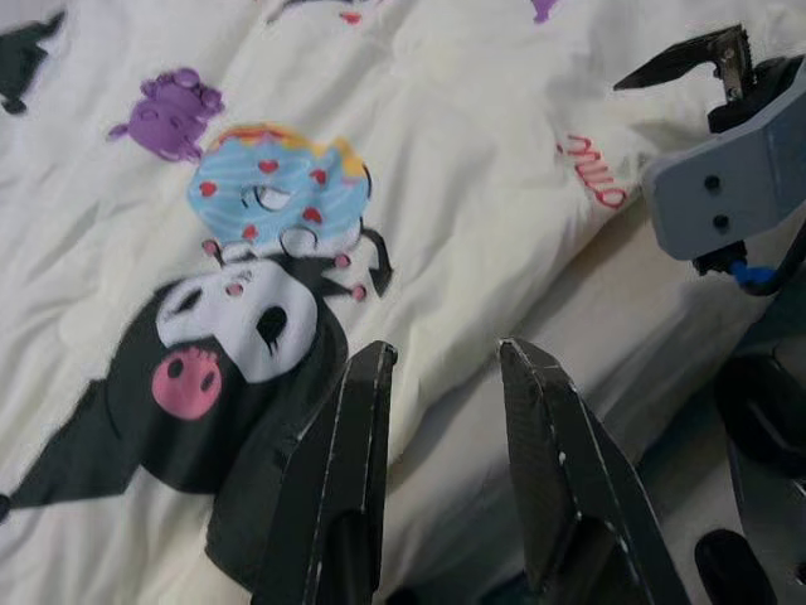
<question>What's the pink nose at (x=185, y=383)'s width?</question>
<answer>37 millimeters</answer>
<question>Report the depth value at the pink nose at (x=185, y=383).</question>
<answer>281 millimeters</answer>
